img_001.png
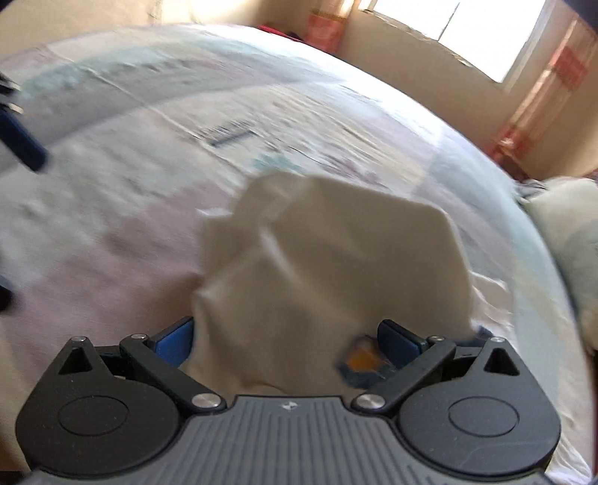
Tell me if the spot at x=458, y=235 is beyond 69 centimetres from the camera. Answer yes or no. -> no
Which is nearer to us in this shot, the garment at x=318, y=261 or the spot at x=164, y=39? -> the garment at x=318, y=261
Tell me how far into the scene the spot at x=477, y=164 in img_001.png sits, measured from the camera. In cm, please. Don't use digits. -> seventy-seven centimetres
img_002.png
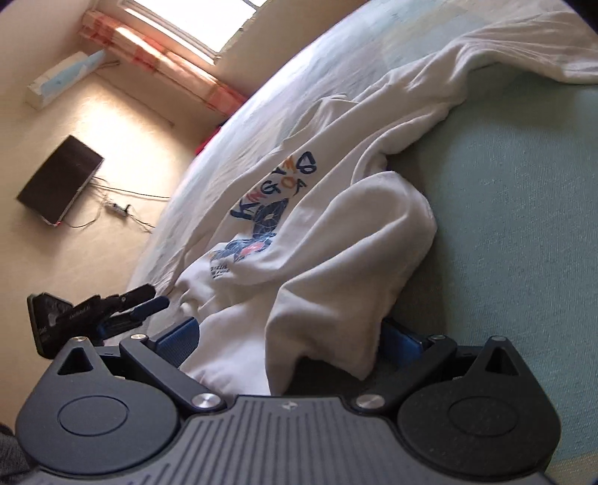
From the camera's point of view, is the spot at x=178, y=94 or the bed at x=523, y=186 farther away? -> the spot at x=178, y=94
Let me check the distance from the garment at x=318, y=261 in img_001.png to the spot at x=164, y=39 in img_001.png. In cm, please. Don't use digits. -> eighty-eight centimetres
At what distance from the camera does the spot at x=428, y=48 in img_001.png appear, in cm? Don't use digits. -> one hundred fifty-eight centimetres
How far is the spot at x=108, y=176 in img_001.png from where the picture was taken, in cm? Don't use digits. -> twenty-two centimetres
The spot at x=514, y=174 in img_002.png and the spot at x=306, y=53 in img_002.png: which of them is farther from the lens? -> the spot at x=306, y=53 in img_002.png
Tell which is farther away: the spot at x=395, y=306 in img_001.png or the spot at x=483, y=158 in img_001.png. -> the spot at x=483, y=158 in img_001.png
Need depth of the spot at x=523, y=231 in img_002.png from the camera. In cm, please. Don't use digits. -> ten centimetres
